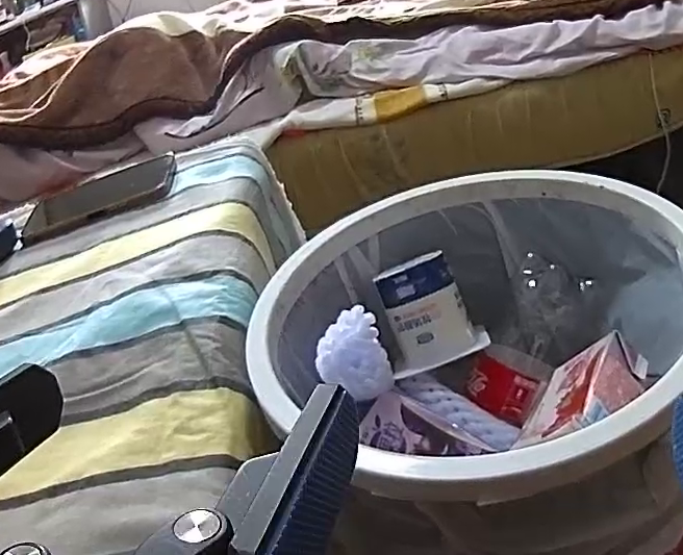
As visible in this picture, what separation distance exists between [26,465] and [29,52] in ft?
9.00

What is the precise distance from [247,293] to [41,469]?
162 mm

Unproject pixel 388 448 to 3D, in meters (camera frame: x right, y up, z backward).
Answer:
(0.021, -0.082, -0.303)

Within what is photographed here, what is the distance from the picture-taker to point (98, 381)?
0.33 metres

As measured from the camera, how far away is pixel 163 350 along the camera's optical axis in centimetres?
33.8

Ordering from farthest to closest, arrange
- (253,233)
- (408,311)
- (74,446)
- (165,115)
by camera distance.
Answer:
(165,115)
(253,233)
(408,311)
(74,446)

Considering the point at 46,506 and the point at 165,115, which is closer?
the point at 46,506

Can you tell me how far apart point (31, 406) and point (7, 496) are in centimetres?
17.7

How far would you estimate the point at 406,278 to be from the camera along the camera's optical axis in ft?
1.21

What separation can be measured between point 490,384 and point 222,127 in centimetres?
73.2

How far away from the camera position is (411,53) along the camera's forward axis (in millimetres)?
1003

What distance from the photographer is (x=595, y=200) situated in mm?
359

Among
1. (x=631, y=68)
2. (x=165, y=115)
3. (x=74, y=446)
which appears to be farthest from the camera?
(x=165, y=115)

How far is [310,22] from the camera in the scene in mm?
1015

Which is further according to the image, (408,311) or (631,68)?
(631,68)

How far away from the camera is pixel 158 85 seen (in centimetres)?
105.5

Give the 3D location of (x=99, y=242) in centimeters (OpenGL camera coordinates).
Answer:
(-19.7, 2.5, -49.0)

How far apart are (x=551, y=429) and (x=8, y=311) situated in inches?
15.13

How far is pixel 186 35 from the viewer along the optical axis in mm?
1141

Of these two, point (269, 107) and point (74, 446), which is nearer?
point (74, 446)

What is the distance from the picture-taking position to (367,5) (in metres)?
1.50

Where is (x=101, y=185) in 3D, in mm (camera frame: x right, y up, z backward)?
(-231, 81, -575)

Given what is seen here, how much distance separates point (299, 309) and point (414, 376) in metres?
0.08
